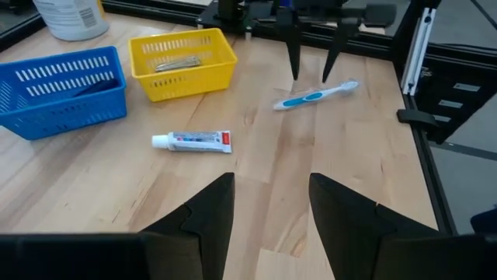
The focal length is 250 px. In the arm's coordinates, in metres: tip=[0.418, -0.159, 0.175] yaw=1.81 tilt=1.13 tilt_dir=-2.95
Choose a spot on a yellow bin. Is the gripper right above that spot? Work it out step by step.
Yellow bin: pixel (156, 50)
Going straight down, the gripper lands: below the picture
Gap right in the picture: about -0.159 m
Gap up in the picture: about 0.344 m
Picture right, in the arm's axes = (cos(yaw), sin(yaw)) = (cos(1.81), sin(1.81)) = (-0.237, 0.972)
Picture up, in the arm's axes = (-sin(yaw), cos(yaw)) = (-0.972, -0.237)
Move = gap right * picture right + gap up * picture up = -0.159 * (-0.237, 0.972) + 0.344 * (-0.972, -0.237) = (-0.297, -0.236) m
Target = tip + move = (0.418, -0.159) + (-0.297, -0.236) = (0.121, -0.395) m
Distance to move = sqrt((-0.297)^2 + (-0.236)^2) = 0.379 m
Lined up (within 0.02 m)? 0.379 >= 0.02, so no
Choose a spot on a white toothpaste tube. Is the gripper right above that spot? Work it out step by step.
White toothpaste tube: pixel (213, 141)
Going straight down, the gripper lands: below the picture
Gap right in the picture: about -0.044 m
Gap up in the picture: about 0.171 m
Picture right, in the arm's axes = (cos(yaw), sin(yaw)) = (cos(1.81), sin(1.81)) = (-0.237, 0.972)
Picture up, in the arm's axes = (-sin(yaw), cos(yaw)) = (-0.972, -0.237)
Move = gap right * picture right + gap up * picture up = -0.044 * (-0.237, 0.972) + 0.171 * (-0.972, -0.237) = (-0.156, -0.083) m
Target = tip + move = (0.418, -0.159) + (-0.156, -0.083) = (0.262, -0.242) m
Distance to move = sqrt((-0.156)^2 + (-0.083)^2) = 0.177 m
Lined up (within 0.02 m)? 0.177 >= 0.02, so no
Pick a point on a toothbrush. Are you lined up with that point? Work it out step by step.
Toothbrush: pixel (347, 85)
Going straight down, the gripper lands: below the picture
Gap right in the picture: about 0.172 m
Gap up in the picture: about 0.311 m
Picture right, in the arm's axes = (cos(yaw), sin(yaw)) = (cos(1.81), sin(1.81)) = (-0.237, 0.972)
Picture up, in the arm's axes = (-sin(yaw), cos(yaw)) = (-0.972, -0.237)
Move = gap right * picture right + gap up * picture up = 0.172 * (-0.237, 0.972) + 0.311 * (-0.972, -0.237) = (-0.343, 0.093) m
Target = tip + move = (0.418, -0.159) + (-0.343, 0.093) = (0.075, -0.066) m
Distance to move = sqrt((-0.343)^2 + 0.093^2) = 0.355 m
Lined up (within 0.02 m)? 0.355 >= 0.02, so no
